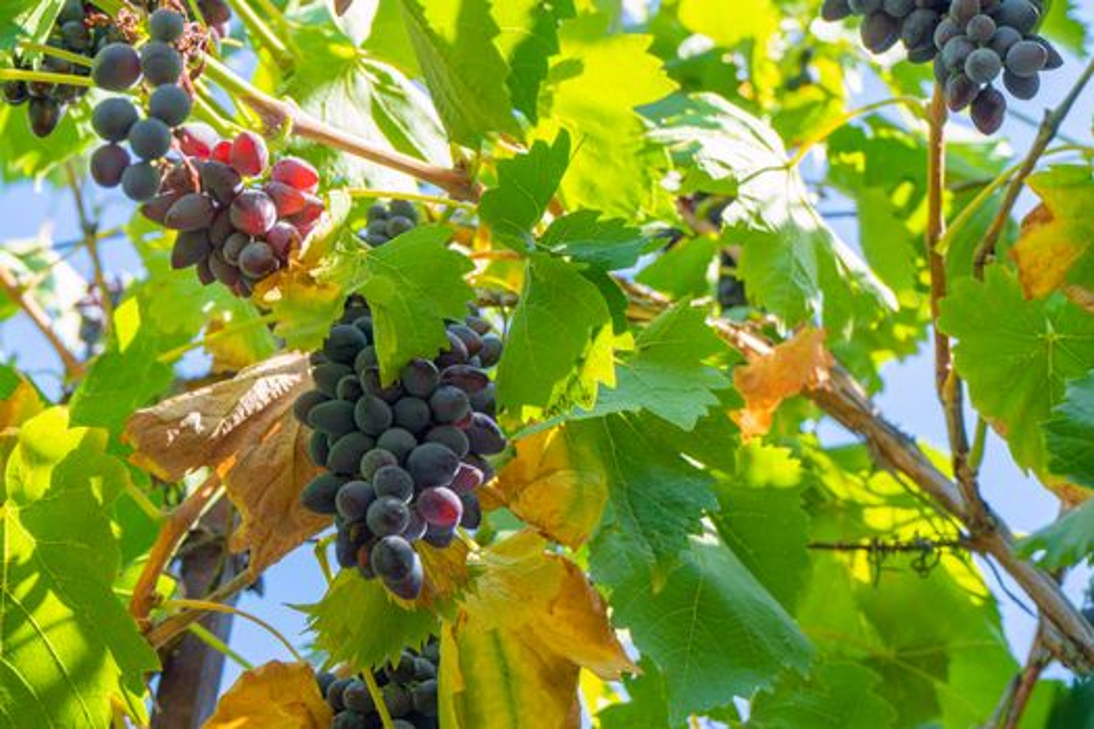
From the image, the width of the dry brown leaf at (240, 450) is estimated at 0.3 feet.
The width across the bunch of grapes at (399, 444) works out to 0.3 feet.
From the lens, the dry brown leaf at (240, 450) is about 4.7 feet away.
